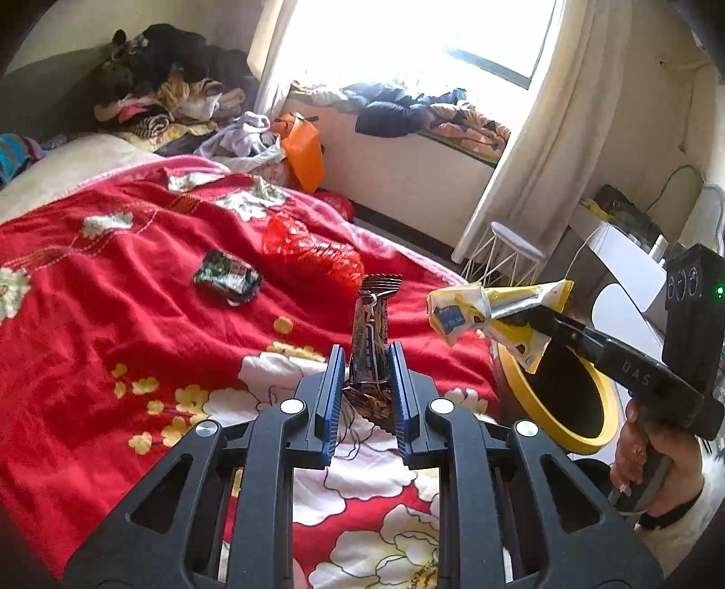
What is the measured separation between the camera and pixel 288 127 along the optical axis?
1360mm

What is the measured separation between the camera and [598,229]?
0.876 m

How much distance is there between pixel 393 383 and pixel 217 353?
0.166 meters

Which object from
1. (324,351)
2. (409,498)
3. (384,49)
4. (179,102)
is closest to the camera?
(409,498)

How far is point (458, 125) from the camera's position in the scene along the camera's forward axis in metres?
1.299

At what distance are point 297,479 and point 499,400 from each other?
0.886 ft

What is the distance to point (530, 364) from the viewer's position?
0.179 metres

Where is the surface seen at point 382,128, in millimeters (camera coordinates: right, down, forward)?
(115, -914, 1412)

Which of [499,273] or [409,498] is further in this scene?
[499,273]

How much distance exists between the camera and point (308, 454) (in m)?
0.063

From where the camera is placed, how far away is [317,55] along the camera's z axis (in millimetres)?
1652

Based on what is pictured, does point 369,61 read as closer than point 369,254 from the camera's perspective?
No

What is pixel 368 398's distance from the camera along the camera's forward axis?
0.107 meters

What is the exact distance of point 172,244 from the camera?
1.002ft

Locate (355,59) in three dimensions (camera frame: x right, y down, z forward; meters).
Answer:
(-0.058, -1.764, 1.608)

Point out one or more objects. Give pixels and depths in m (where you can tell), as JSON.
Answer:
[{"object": "crumpled red plastic bag", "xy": [313, 249], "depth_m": 0.334}, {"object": "bin", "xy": [535, 403], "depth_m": 0.263}, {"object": "dark brown candy wrapper", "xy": [372, 335], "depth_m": 0.120}, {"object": "red floral blanket", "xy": [113, 326]}, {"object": "dark green wrapper", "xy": [226, 276], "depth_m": 0.280}]

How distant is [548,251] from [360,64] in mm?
1871

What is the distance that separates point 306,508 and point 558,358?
0.512 metres
